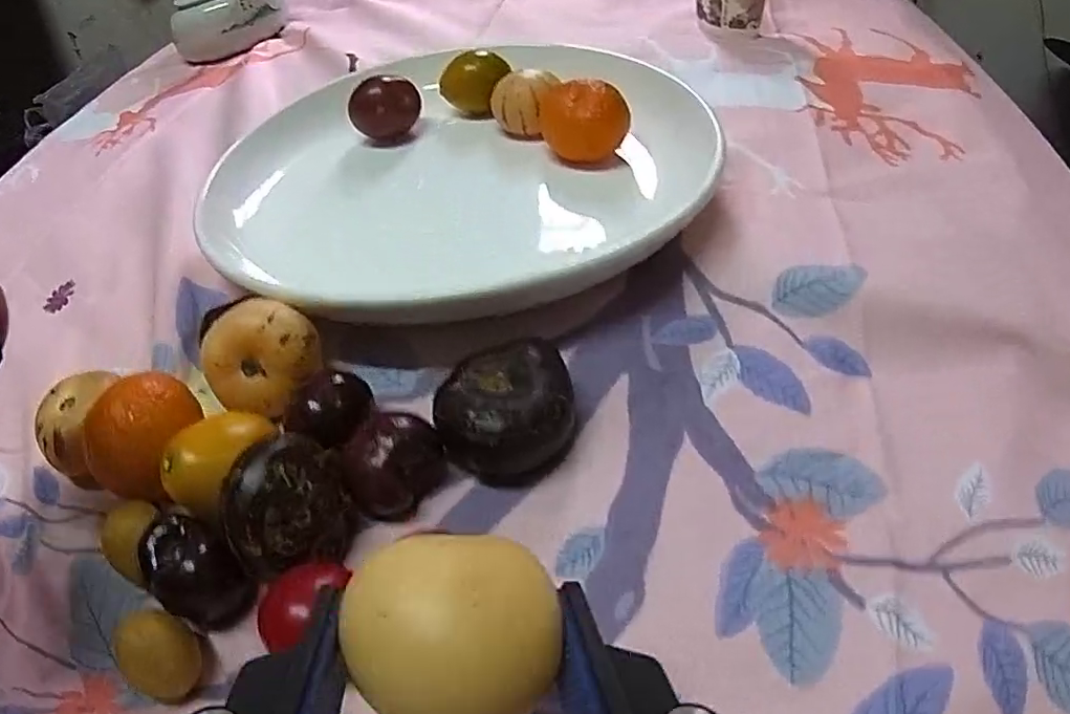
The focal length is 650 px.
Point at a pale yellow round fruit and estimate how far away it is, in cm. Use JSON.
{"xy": [449, 623], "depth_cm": 9.7}
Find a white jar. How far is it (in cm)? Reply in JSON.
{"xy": [239, 7], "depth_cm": 53.9}
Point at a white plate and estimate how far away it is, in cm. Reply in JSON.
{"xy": [460, 220], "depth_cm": 28.3}
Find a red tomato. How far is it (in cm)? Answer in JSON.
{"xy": [285, 608], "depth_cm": 16.0}
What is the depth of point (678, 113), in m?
0.28
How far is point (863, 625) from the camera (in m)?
0.14
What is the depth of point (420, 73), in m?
0.36
